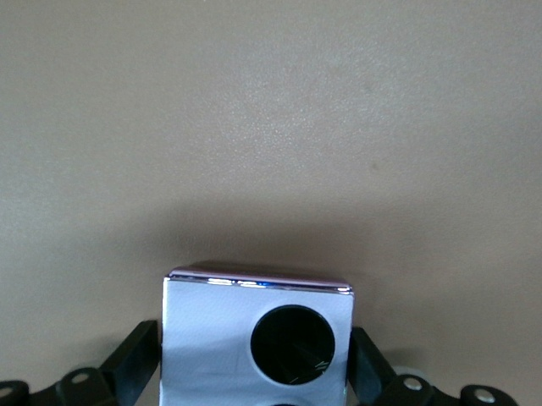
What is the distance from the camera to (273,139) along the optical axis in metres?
0.134

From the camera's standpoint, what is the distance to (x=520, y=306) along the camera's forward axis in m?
0.135

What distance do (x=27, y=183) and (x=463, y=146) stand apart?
182 mm

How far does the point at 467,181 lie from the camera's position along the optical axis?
5.21 inches

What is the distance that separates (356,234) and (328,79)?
0.064m

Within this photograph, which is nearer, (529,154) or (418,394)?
(418,394)

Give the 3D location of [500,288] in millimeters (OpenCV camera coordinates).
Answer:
(94, 34, 135)

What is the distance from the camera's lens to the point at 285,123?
0.133 m

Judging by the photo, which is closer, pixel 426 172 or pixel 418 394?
pixel 418 394

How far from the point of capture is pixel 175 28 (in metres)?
0.131

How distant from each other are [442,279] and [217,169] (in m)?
0.104

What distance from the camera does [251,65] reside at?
0.432 feet

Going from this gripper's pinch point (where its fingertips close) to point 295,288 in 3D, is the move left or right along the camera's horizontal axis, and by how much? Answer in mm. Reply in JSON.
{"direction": "right", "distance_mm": 19}

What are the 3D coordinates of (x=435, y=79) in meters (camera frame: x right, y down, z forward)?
(0.065, -0.051, 0.130)

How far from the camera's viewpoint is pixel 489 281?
13.5cm

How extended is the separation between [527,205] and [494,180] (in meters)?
0.017

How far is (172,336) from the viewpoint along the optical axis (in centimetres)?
12.6

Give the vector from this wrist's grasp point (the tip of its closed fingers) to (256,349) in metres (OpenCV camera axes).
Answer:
(0.004, -0.007, -0.039)

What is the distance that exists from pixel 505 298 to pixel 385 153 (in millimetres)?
79

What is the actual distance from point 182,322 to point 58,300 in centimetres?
6.1

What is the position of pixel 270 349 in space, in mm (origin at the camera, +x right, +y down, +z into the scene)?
(-1, 55, 125)

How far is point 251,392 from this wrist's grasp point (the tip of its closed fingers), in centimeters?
3.9

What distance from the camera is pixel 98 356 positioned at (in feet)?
0.470
